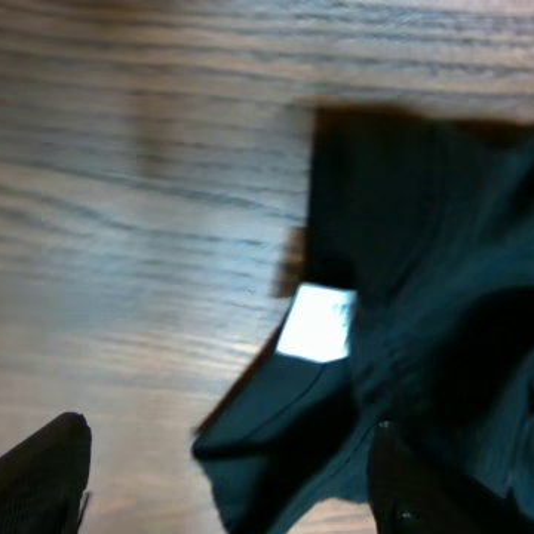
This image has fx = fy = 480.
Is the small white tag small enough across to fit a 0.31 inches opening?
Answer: no
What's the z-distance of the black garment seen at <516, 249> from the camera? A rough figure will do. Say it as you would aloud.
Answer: five inches
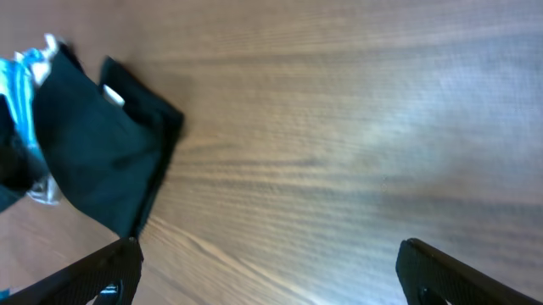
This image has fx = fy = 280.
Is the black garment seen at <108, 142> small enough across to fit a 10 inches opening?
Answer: yes
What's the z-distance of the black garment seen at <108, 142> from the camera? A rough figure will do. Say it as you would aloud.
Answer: thirteen inches
